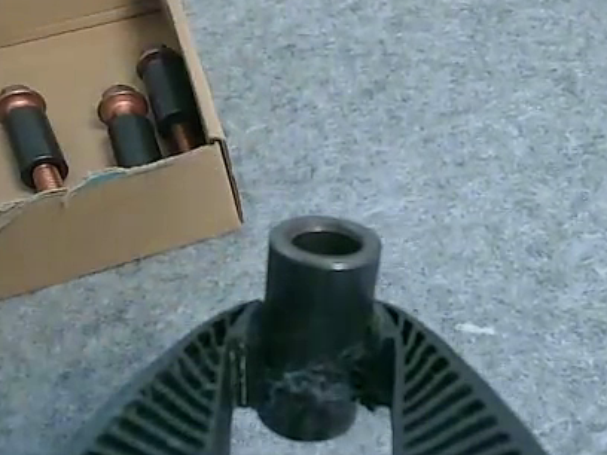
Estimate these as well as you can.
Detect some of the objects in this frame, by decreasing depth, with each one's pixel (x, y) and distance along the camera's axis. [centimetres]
1. copper bolt with black sleeve: [164, 73], 29.4 cm
2. copper bolt with black sleeve: [122, 109], 28.3 cm
3. copper threaded bolt: [179, 137], 28.0 cm
4. copper threaded bolt: [45, 177], 26.8 cm

